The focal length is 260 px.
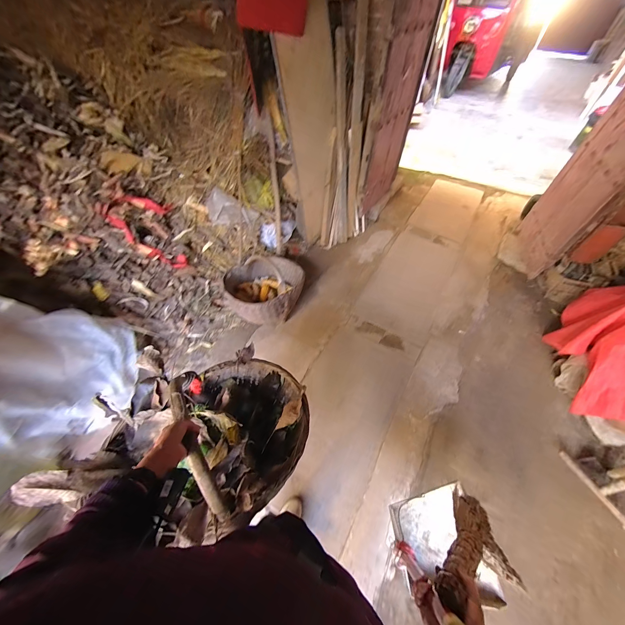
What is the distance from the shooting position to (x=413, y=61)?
147.8 cm

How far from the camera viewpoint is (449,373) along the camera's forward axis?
140.3 cm

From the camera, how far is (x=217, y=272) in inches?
64.63

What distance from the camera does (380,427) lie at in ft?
3.952

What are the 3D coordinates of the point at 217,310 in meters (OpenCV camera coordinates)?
(-0.561, -0.014, 1.562)

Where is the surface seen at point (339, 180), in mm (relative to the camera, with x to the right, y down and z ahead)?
(186, -902, 1808)

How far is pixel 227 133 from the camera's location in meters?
1.539

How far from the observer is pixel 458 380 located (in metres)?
1.389

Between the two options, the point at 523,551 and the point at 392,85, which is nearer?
the point at 523,551

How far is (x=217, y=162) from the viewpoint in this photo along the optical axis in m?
1.593

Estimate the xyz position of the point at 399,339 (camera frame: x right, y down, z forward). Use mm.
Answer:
(489, 152, 1494)

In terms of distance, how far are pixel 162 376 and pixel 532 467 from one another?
57.85 inches

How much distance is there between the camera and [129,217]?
57.53 inches

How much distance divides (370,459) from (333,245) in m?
1.395

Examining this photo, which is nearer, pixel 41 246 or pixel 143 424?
pixel 143 424

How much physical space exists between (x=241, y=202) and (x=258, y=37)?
750mm

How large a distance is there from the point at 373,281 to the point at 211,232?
3.600 ft

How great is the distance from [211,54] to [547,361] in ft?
8.133

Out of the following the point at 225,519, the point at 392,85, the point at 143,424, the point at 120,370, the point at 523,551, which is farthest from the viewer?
the point at 392,85

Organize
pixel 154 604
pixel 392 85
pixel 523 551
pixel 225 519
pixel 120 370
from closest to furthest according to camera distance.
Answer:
pixel 154 604 < pixel 225 519 < pixel 523 551 < pixel 120 370 < pixel 392 85

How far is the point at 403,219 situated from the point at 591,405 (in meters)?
1.543

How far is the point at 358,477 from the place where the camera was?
3.596ft

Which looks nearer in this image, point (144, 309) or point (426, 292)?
point (144, 309)
